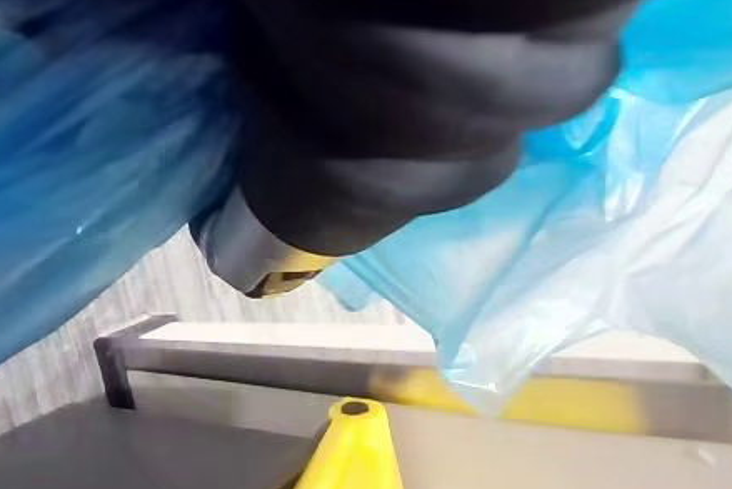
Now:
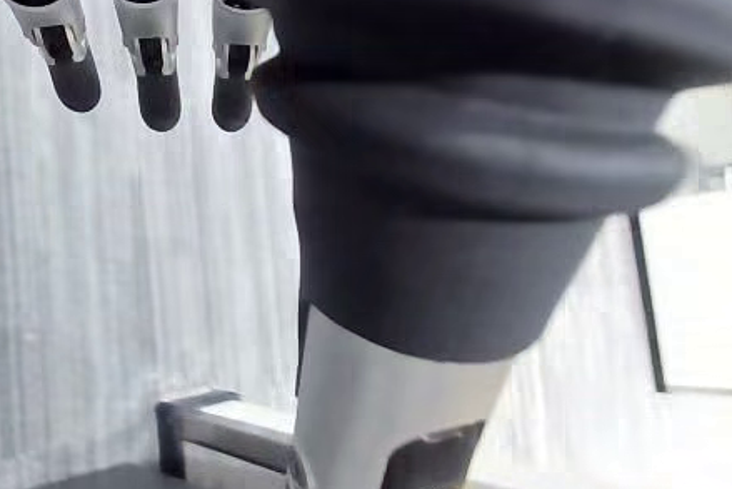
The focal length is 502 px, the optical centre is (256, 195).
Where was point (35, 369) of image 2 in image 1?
out of view
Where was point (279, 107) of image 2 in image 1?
on the gripper
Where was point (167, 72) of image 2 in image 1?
moved
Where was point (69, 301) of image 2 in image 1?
out of view
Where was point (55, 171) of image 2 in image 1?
out of view
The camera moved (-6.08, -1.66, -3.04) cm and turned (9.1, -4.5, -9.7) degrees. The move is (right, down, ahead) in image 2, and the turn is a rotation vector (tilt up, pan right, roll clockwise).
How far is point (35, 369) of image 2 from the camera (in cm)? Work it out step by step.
Match in image 1: out of view, so can't triangulate
Depth by eye ≈ 55.0 cm
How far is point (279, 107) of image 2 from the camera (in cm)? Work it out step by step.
Match in image 1: it moves with the camera, so can't triangulate
Depth by eye ≈ 7.1 cm
